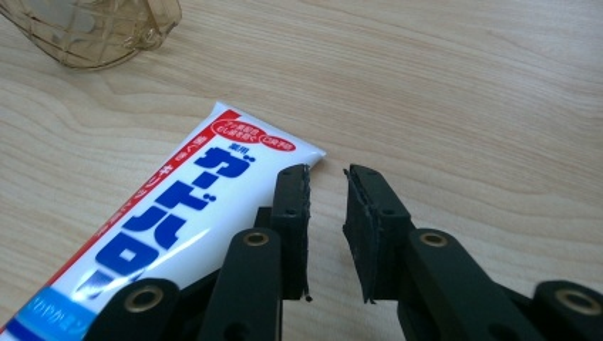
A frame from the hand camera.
The distance between the camera and the spot at (101, 201) comes out to 14 centimetres.
From the viewpoint of this photo, the spot at (482, 54) is 17 centimetres away.
The spot at (151, 172) sits 15 centimetres from the camera.
As far as I can tell, the spot at (386, 41) is 18 centimetres from the camera.
The spot at (196, 23) sits 20 centimetres from the camera.
The distance from the camera to the spot at (541, 60) is 16 centimetres.
Along the camera's viewing axis, the spot at (125, 49) is 18 centimetres out.
